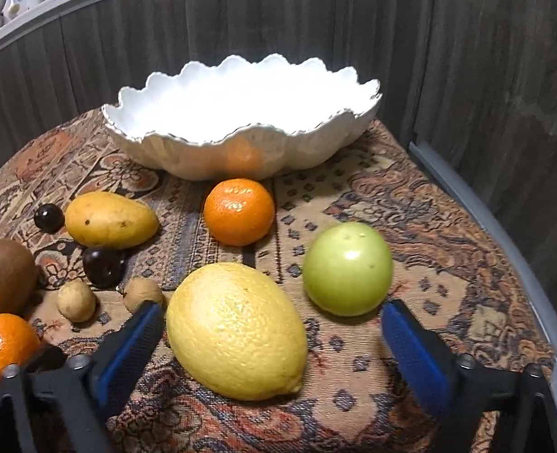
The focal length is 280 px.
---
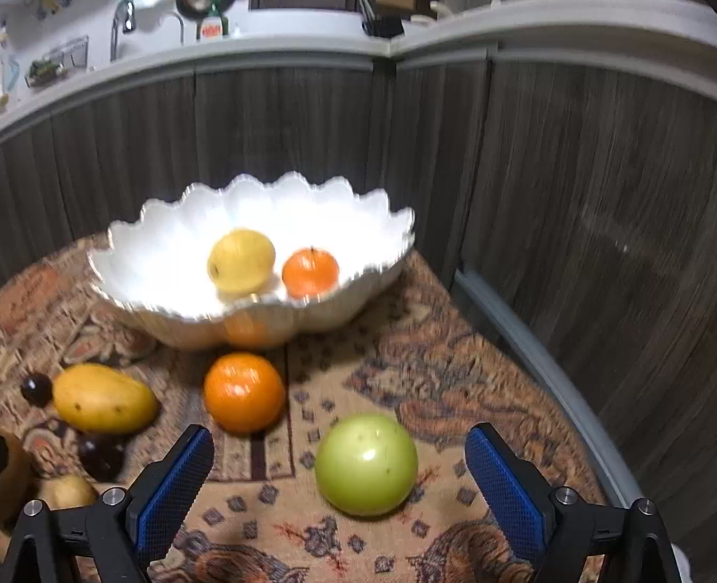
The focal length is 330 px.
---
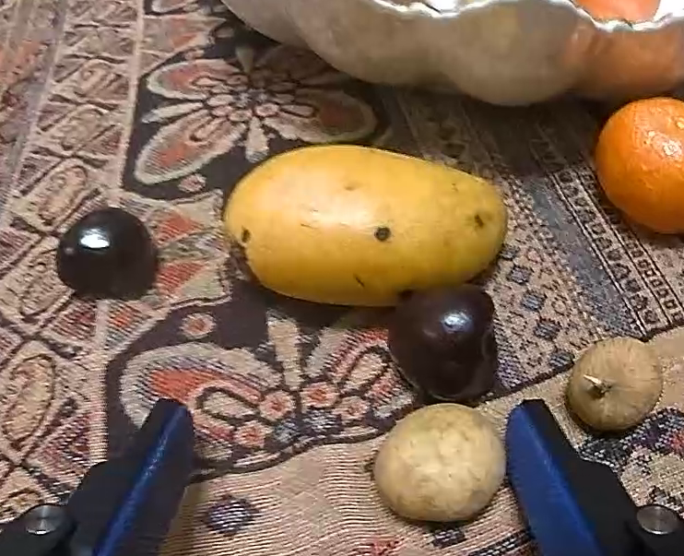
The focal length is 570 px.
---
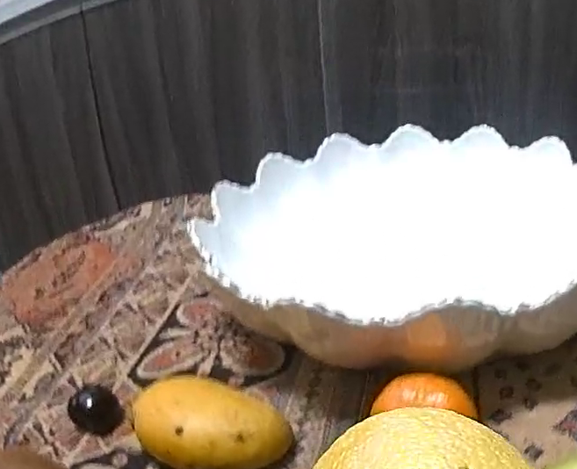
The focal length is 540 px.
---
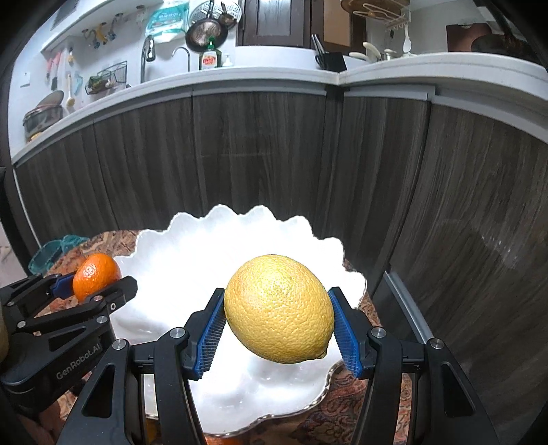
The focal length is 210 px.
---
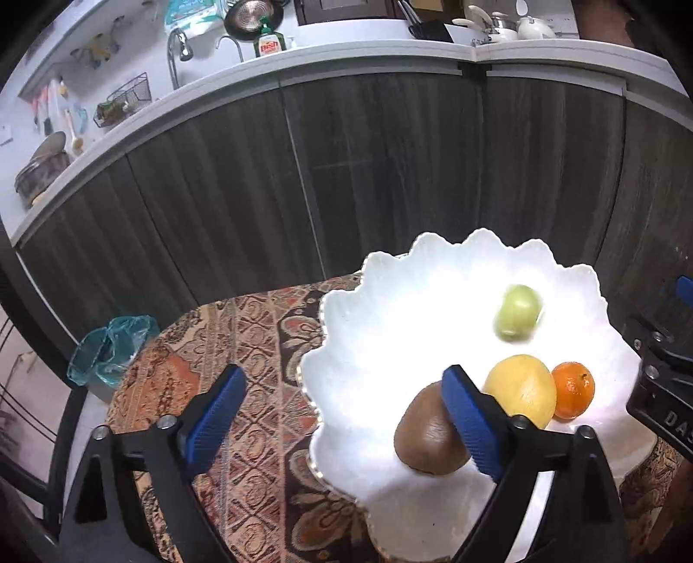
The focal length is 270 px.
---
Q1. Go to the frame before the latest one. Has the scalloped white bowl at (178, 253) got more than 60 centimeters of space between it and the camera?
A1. Nope.

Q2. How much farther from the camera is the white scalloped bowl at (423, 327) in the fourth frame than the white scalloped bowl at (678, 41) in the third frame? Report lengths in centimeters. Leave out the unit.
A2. 6.7

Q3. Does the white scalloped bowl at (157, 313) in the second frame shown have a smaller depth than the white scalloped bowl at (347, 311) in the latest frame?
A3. Yep.

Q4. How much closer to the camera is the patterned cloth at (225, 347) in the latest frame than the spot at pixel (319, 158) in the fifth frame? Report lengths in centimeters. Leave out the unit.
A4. 36.3

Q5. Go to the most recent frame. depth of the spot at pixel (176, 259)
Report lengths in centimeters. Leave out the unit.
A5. 61.2

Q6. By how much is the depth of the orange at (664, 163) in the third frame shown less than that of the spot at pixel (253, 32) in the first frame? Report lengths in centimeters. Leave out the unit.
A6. 46.6

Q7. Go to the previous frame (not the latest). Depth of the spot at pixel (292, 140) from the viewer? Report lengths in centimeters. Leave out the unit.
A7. 59.2

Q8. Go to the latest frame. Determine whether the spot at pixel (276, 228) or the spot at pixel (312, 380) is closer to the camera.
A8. spot at pixel (312, 380)

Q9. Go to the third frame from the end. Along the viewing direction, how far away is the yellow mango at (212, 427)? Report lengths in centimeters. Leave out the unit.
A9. 21.4

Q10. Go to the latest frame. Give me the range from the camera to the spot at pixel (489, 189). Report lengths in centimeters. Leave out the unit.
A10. 54.0

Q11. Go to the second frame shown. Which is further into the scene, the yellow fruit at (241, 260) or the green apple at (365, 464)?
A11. yellow fruit

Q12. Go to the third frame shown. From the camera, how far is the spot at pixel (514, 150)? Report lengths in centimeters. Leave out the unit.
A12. 19.1

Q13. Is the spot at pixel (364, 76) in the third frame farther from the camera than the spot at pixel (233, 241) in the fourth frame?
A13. Nope.

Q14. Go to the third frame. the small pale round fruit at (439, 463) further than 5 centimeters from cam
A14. Yep.

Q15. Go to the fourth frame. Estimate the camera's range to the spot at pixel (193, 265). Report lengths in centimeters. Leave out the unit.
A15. 42.5

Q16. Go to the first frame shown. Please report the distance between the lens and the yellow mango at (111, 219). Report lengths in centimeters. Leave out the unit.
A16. 15.8

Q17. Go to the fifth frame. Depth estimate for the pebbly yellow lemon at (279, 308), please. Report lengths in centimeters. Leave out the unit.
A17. 8.2

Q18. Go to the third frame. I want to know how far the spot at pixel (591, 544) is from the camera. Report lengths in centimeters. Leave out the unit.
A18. 7.3

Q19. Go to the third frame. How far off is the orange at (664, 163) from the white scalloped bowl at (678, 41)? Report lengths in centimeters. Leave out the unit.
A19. 4.0

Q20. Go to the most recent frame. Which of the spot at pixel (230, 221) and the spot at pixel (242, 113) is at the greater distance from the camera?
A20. spot at pixel (230, 221)

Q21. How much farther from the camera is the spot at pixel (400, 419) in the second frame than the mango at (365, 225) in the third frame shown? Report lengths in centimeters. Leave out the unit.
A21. 5.3

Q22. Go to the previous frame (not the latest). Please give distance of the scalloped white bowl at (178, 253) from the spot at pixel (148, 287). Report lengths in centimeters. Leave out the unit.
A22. 6.7

